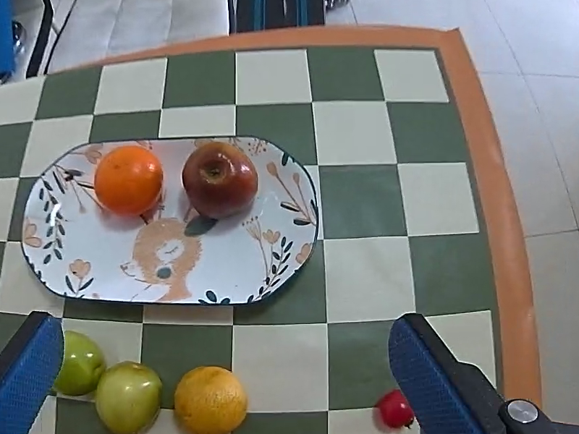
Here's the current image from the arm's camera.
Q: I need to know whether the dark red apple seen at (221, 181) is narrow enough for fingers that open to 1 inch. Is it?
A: Nope.
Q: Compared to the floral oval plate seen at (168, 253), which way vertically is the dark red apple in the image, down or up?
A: up
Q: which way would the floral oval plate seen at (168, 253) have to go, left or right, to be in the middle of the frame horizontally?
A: right
